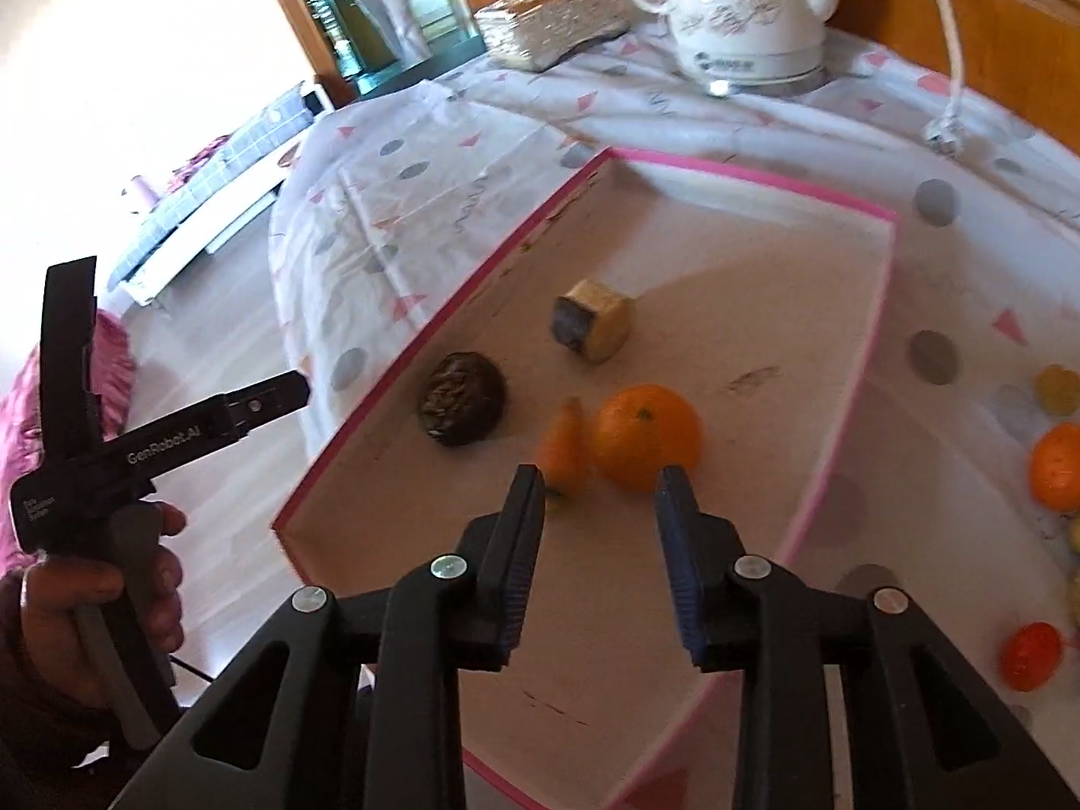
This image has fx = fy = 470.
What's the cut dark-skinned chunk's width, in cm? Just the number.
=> 3.7
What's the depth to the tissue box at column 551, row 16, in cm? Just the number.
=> 46.8
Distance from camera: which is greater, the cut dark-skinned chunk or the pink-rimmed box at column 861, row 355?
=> cut dark-skinned chunk
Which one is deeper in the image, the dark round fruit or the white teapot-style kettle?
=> white teapot-style kettle
